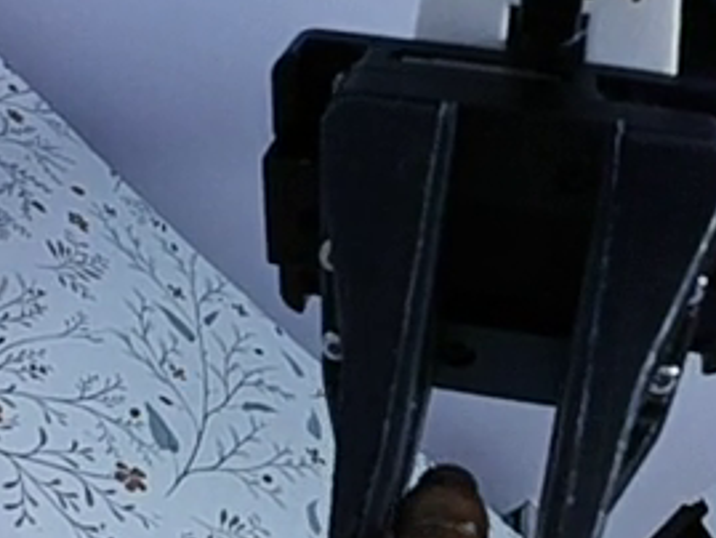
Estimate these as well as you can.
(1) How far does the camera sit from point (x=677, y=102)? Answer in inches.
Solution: 6.2 in
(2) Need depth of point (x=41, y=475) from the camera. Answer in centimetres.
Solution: 36.9 cm
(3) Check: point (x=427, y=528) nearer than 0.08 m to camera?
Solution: Nope
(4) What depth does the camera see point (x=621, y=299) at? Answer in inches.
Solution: 5.0 in
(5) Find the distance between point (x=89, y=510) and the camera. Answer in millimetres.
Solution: 377 mm
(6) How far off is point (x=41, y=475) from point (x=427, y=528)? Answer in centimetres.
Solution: 30.1 cm
